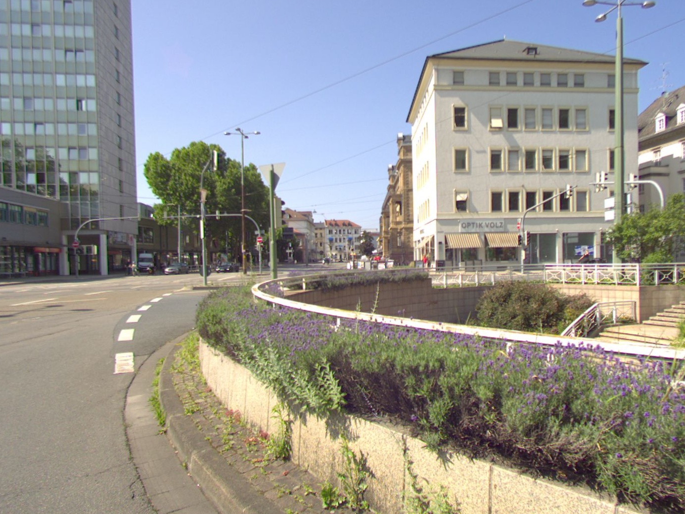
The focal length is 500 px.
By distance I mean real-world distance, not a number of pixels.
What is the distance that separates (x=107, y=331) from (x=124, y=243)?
6042cm

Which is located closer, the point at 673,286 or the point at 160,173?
the point at 673,286

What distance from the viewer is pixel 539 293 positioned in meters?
19.9

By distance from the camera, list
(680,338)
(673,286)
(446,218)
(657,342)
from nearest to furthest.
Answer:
(680,338) < (657,342) < (673,286) < (446,218)

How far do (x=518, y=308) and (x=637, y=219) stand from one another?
22.8 ft

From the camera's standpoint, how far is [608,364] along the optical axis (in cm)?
1678

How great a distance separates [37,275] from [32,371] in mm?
57077

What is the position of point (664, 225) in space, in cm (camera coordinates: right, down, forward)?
(1327, -124, 1977)

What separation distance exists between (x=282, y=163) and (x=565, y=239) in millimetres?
38101

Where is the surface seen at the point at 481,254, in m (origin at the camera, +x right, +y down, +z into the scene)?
(12.50, -0.20, 43.75)

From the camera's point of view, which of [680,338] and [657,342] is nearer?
[680,338]

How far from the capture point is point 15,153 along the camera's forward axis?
58.8 metres

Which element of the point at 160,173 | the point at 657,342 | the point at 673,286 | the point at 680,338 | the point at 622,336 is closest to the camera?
the point at 680,338

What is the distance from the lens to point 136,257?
71.2 m

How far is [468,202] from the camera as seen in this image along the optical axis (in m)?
43.8

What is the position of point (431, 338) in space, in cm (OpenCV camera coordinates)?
(382, 337, 2097)

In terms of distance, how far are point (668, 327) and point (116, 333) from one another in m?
19.3

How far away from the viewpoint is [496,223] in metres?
43.9

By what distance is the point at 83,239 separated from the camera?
6505cm

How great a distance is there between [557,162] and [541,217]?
518 cm

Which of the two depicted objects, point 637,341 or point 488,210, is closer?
point 637,341

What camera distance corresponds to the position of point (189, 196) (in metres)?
80.0

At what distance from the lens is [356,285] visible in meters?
17.1
